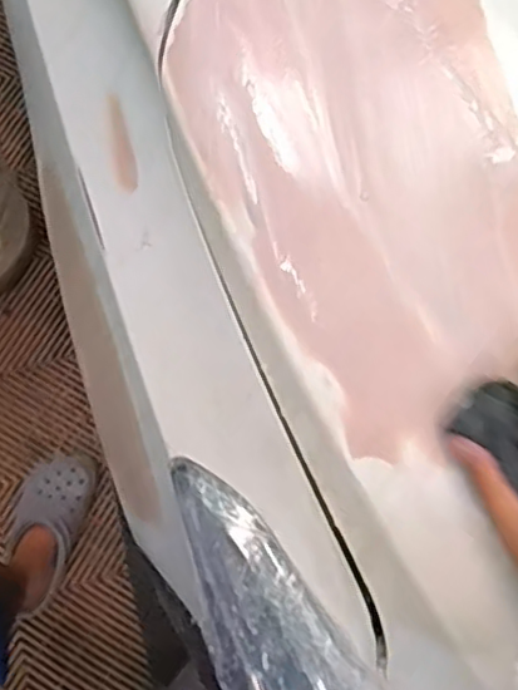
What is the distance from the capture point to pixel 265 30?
488mm

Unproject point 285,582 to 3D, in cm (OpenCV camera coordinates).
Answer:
(2.0, 17.4, 55.4)

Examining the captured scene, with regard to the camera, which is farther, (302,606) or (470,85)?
(302,606)

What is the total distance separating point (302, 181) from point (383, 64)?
95 mm

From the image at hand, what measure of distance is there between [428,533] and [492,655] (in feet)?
0.318

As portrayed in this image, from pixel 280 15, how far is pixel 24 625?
115.7cm

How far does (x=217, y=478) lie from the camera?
57.8 cm

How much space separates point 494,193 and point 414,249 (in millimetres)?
64

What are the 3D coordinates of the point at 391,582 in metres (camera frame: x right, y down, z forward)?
(0.093, 0.165, 0.525)

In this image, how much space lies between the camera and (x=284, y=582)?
21.85 inches

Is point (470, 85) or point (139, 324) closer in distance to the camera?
point (470, 85)

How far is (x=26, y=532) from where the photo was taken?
1296 millimetres

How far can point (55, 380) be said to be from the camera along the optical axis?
4.652ft

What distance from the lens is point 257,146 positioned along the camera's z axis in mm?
491

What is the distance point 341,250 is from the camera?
0.488 m

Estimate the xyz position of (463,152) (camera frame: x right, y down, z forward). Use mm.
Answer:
(135, -127, 484)

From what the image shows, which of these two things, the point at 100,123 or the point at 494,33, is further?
the point at 100,123

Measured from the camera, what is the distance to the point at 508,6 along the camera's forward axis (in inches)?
19.37

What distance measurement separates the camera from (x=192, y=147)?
50.3cm

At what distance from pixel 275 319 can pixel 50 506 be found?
0.949 metres

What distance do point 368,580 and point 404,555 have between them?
0.039 m
